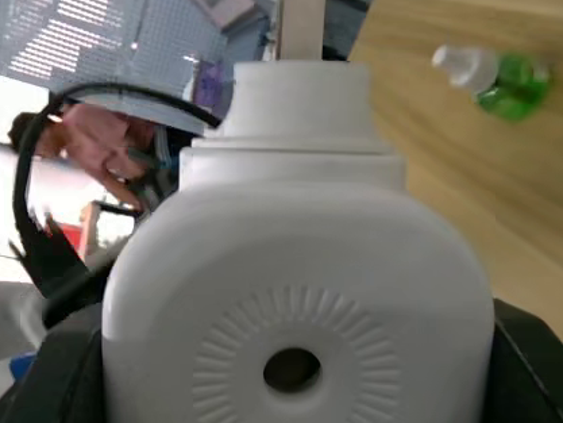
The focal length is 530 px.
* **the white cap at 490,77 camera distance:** 0.379 metres.
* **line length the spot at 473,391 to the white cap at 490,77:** 0.345 metres.
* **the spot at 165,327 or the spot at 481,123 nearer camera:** The spot at 165,327.
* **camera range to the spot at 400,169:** 0.079 metres.
